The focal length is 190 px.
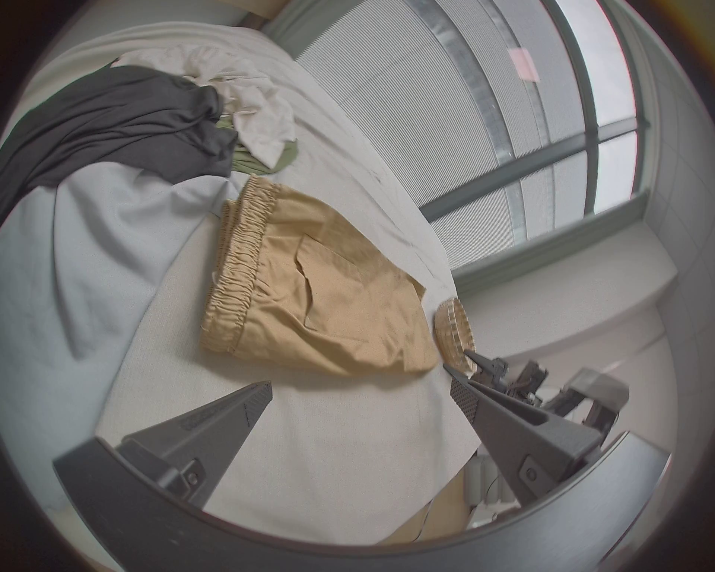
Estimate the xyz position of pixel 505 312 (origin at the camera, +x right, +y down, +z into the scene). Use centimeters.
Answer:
(149.3, 26.8, 162.8)

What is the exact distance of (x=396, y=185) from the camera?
973 mm

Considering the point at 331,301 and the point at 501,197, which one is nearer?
the point at 331,301

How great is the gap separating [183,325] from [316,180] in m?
0.332

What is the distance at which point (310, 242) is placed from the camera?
9.05 inches

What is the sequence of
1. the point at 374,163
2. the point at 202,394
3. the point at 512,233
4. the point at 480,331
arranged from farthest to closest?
the point at 480,331 → the point at 512,233 → the point at 374,163 → the point at 202,394

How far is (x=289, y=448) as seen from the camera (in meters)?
0.149

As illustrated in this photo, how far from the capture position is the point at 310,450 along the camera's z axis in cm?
16.3

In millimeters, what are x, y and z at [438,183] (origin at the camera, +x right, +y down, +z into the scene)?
(598, -745, 1235)

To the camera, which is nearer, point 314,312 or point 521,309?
point 314,312

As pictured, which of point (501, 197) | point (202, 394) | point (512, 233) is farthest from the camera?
point (512, 233)

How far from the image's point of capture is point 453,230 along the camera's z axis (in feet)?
4.766

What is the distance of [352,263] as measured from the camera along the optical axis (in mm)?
300

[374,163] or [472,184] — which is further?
[472,184]

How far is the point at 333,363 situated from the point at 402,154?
4.269 ft

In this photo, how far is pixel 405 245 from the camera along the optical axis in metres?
0.626

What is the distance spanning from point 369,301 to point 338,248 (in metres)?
0.094

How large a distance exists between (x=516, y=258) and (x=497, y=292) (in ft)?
1.410

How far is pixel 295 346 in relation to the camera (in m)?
0.158

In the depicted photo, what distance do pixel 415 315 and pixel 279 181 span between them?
1.210 feet

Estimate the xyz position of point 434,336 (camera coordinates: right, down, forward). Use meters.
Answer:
(0.234, 0.149, 0.542)

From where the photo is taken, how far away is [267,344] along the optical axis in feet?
0.464

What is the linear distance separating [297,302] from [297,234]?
0.082 m
